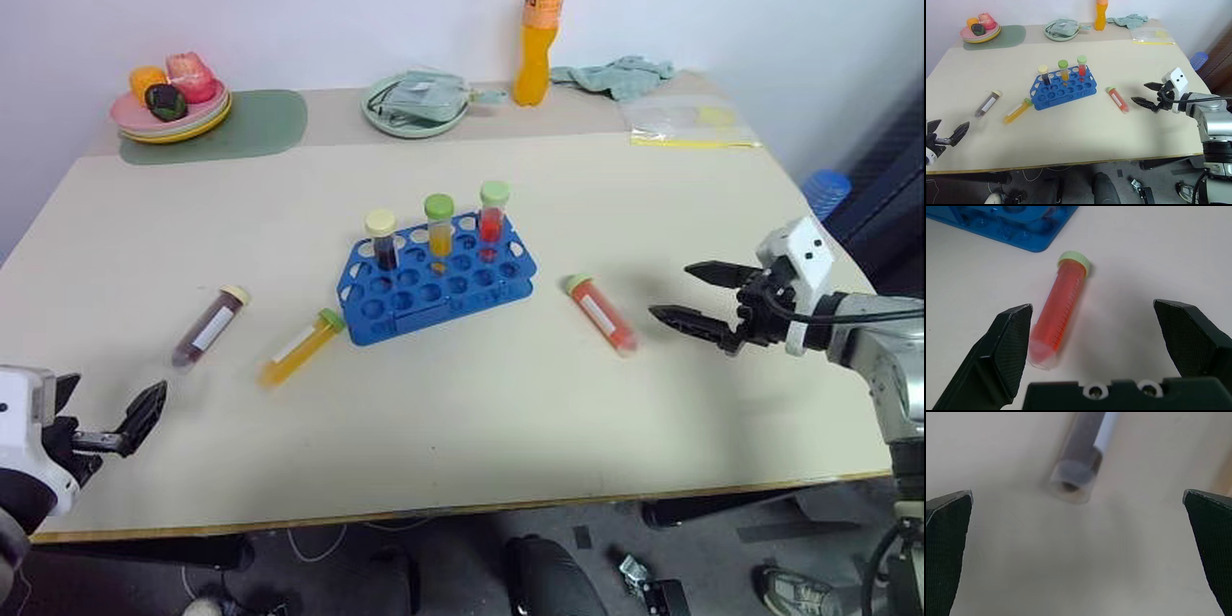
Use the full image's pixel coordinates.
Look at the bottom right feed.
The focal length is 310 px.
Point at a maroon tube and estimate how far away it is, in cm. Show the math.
Location: (1088, 430)
Opposite edges: (1071, 422), (1110, 436)
Apparent span = sqrt((1110 - 1071)**2 + (436 - 422)**2) = 41 px
Actual span ~ 2.7 cm
Depth = focal length * actual span / apparent span = 310 * 2.7 / 41 = 20.4 cm
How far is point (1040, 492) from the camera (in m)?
0.21
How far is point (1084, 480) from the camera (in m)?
0.19
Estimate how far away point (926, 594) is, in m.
0.07
